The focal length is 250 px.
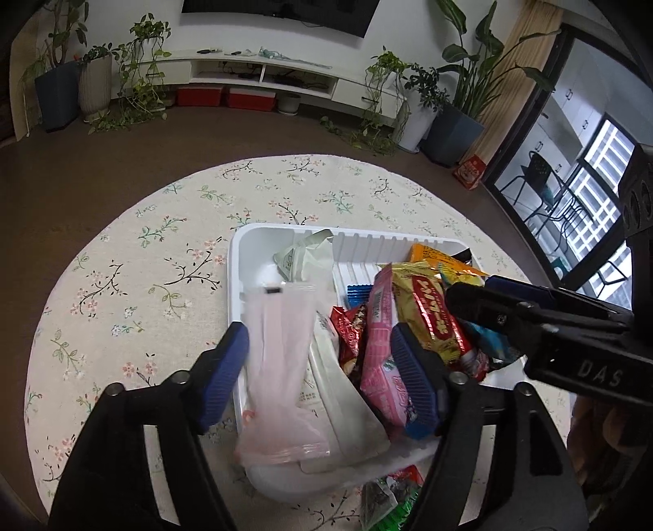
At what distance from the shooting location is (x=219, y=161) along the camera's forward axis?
3.559ft

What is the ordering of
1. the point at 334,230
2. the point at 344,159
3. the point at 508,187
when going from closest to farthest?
1. the point at 334,230
2. the point at 344,159
3. the point at 508,187

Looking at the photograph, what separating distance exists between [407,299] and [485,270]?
244 millimetres

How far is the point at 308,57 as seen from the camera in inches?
54.52

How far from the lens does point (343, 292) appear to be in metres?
0.228

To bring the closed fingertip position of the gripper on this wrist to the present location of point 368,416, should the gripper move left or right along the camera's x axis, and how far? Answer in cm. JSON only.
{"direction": "right", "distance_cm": 2.9}

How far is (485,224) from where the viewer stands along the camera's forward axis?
1.687 metres

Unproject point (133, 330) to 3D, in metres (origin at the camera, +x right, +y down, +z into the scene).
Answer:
(-0.138, 0.051, 0.144)

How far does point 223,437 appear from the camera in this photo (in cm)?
12.6

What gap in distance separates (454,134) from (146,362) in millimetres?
2391

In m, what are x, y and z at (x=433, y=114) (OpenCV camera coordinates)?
(0.968, -1.254, 1.729)

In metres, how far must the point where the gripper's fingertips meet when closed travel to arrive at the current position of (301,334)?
0.021

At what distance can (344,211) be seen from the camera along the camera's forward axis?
0.980 feet

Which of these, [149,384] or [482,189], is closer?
[149,384]

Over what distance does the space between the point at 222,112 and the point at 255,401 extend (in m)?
1.899

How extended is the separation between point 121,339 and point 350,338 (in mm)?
167

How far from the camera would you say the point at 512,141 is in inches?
73.88

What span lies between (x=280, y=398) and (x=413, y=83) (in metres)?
2.209

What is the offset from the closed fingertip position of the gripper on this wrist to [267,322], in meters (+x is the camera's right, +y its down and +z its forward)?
(-0.031, 0.001, 0.013)

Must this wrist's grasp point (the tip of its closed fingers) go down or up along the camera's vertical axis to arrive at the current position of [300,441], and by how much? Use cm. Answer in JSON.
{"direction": "down", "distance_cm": 5.9}

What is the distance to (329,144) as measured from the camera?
4.952 feet

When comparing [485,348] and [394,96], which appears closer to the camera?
[485,348]

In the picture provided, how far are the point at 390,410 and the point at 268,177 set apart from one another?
0.287m

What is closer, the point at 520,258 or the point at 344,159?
the point at 344,159

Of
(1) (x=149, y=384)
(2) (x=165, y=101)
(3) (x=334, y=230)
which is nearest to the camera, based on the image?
(1) (x=149, y=384)

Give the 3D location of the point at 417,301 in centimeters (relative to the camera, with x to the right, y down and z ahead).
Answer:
(6.7, 2.7, 16.3)

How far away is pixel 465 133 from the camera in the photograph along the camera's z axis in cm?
177.9
